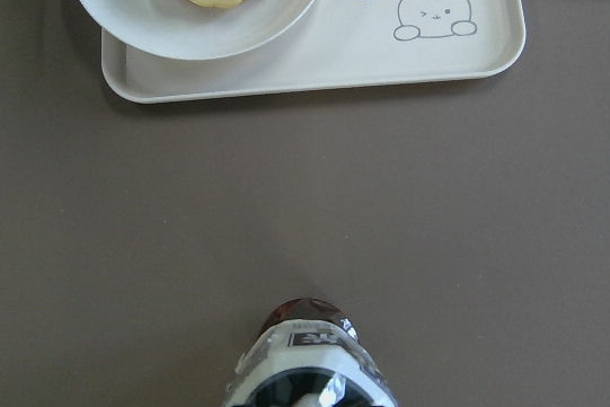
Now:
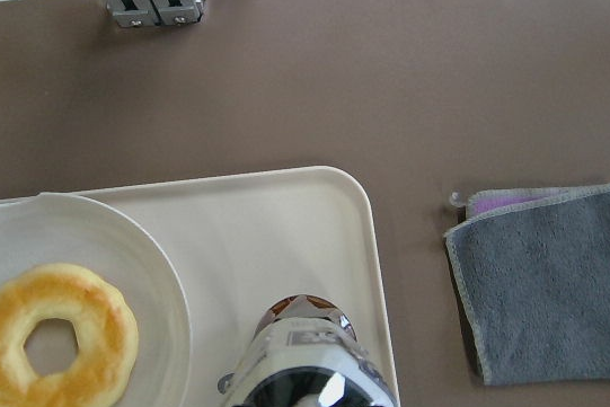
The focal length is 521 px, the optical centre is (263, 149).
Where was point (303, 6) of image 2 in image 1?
out of view
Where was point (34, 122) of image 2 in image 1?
out of view
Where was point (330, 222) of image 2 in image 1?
out of view
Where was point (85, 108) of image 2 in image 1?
out of view
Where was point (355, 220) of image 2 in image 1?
out of view
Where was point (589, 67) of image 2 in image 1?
out of view
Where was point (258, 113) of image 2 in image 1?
out of view
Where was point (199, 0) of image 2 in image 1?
out of view
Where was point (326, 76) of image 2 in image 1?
out of view
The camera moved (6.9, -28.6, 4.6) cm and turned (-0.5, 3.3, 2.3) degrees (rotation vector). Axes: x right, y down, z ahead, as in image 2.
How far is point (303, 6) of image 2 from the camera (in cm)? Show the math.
Match in image 1: out of view, so can't triangulate
Depth by eye ≈ 40.4 cm
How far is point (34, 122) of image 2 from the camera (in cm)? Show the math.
Match in image 1: out of view, so can't triangulate
Depth by eye ≈ 39.2 cm
